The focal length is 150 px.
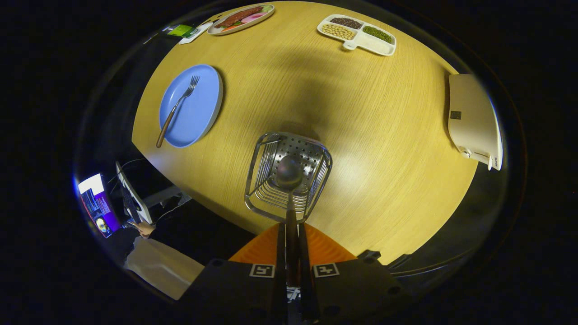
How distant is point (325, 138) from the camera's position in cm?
21.4

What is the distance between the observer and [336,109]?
200 millimetres

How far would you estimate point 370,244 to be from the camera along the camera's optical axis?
0.258 m

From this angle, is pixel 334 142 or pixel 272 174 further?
pixel 272 174

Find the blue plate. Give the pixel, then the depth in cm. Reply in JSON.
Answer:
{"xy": [201, 113], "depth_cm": 22.8}

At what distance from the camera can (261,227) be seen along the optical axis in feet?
0.979

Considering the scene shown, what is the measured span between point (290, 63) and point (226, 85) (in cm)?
12.3

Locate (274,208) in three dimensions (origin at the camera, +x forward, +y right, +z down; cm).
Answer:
(26.9, -3.5, 8.7)

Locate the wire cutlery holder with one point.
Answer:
[259,180]

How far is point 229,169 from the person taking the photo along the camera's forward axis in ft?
0.844

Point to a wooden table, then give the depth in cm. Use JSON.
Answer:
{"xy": [361, 117], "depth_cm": 19.7}

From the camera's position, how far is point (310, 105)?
0.670ft

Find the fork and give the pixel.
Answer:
[170, 119]

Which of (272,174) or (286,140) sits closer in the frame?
(286,140)

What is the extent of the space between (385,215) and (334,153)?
176 millimetres

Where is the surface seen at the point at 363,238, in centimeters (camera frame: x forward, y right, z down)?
(25.3, 15.0, 17.0)

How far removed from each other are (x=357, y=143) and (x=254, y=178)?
7.35 inches

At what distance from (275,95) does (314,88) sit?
0.207ft

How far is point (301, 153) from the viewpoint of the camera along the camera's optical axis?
0.215 meters

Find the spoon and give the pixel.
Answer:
[289,180]

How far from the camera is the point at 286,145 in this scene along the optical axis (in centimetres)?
21.3

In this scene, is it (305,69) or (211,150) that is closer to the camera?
(305,69)
